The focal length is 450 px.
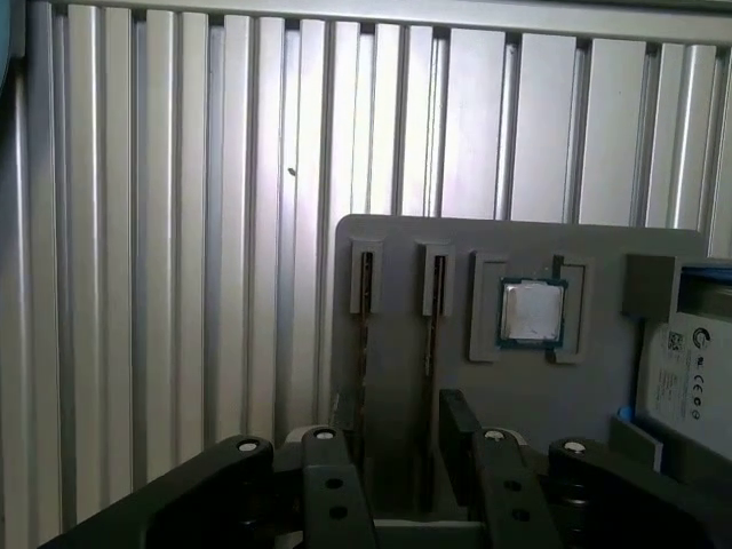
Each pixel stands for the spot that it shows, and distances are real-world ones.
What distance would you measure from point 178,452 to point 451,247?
0.191m

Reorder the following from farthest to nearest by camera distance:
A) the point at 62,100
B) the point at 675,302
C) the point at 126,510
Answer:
the point at 62,100
the point at 675,302
the point at 126,510

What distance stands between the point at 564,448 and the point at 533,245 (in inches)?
5.96

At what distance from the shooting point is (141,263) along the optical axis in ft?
0.807

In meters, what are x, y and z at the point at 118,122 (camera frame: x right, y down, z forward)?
(-0.132, -0.083, 0.238)

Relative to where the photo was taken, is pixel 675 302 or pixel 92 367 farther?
pixel 92 367

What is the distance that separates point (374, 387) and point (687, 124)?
0.746 ft

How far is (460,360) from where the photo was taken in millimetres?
247

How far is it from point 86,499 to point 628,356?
0.320 meters

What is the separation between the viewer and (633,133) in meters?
0.248

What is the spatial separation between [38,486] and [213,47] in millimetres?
265

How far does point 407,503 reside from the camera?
0.249 m

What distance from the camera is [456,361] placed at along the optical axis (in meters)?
0.247

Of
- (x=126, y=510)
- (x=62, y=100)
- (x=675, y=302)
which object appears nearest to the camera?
(x=126, y=510)

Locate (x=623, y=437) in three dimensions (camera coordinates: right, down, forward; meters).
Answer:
(0.140, 0.086, 0.243)

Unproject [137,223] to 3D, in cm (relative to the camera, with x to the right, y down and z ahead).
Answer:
(-12.4, -3.1, 24.4)

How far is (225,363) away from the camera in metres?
0.253

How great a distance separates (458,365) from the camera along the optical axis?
0.247 meters

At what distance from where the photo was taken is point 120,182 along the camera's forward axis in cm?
24.1

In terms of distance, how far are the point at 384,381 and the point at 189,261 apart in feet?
0.412

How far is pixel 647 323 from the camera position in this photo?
0.794 feet

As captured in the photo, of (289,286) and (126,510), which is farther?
(289,286)
